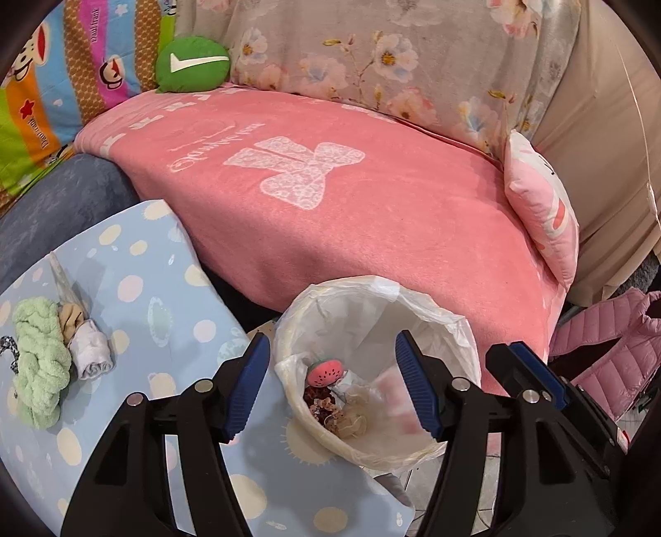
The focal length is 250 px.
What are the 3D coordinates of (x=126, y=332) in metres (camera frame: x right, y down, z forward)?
(-0.265, 0.083, 0.242)

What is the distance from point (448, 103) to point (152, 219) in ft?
2.945

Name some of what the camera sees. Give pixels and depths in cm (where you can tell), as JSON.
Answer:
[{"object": "green fluffy headband", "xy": [39, 359]}, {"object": "rolled grey cloth", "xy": [93, 351]}, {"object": "floral cushion", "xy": [393, 62], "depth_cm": 62.3}, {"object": "pink blanket", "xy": [372, 215], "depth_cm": 41.0}, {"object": "brown spotted scrunchie", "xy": [322, 407], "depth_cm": 43.3}, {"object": "trash bin", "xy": [463, 331], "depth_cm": 31.4}]

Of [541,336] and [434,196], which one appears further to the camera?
[434,196]

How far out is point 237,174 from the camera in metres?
0.407

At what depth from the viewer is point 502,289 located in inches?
14.15

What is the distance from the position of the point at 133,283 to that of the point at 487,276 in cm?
55.7

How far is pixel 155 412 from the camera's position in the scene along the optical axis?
0.064 metres

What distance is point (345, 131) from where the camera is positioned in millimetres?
624

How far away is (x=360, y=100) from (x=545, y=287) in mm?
888

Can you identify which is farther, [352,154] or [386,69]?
[386,69]

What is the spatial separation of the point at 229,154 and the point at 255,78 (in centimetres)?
72.0

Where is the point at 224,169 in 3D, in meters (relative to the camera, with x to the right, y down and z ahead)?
(-0.195, -0.180, 0.412)

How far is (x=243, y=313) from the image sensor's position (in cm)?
54.7

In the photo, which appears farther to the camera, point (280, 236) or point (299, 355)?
point (280, 236)

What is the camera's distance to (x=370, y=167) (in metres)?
0.515

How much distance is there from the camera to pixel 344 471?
0.204m

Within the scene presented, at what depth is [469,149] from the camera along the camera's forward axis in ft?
2.409
